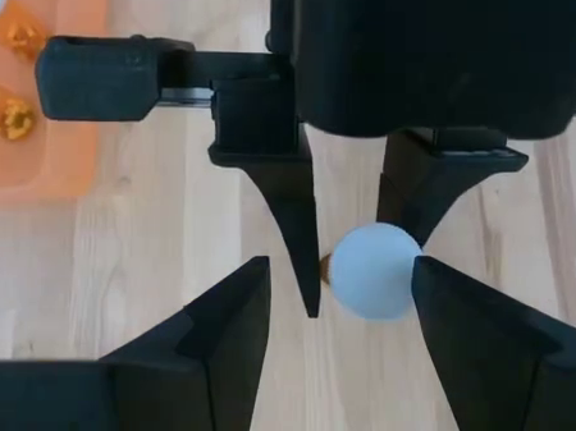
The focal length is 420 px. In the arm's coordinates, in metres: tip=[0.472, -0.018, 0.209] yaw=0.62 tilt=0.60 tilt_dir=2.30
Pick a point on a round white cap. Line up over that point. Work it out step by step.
Round white cap: pixel (374, 269)
Going straight down, the gripper lands at: (344, 276)
Gap right in the image ≈ 0.008 m
Gap up in the image ≈ 0.002 m
Image right, in the arm's axes = (cos(yaw), sin(yaw)) = (cos(0.62), sin(0.62)) = (0.814, 0.581)
Image up, in the arm's axes = (-sin(yaw), cos(yaw)) = (-0.581, 0.814)
Move = gap right · image right + gap up · image up = 0.008 · (0.814, 0.581) + 0.002 · (-0.581, 0.814) = (0.005, 0.006) m
Target = tip + move = (0.472, -0.018) + (0.005, 0.006) = (0.477, -0.012) m
Distance to move = √(0.005² + 0.006²) = 0.008 m
Lined up before moving (within 0.02 m)? 0.008 < 0.02, so yes
